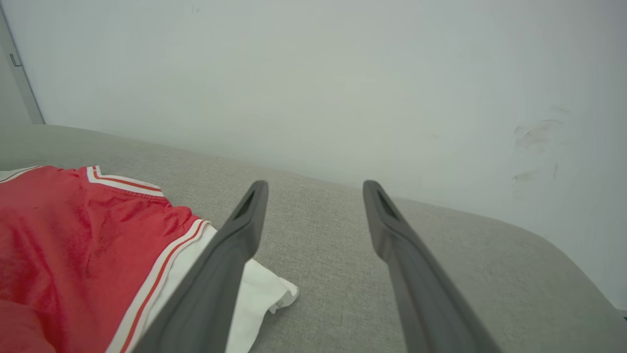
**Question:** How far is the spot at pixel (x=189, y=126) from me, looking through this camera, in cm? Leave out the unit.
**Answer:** 63.3

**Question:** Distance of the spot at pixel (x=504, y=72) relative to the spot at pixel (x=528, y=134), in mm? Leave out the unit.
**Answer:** 138

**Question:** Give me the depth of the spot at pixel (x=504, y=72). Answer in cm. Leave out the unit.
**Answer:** 42.5

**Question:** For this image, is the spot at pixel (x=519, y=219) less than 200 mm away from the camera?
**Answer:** no

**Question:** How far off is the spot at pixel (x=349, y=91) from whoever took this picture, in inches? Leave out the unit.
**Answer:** 19.8

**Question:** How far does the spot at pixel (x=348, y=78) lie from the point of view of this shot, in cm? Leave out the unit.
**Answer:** 49.2

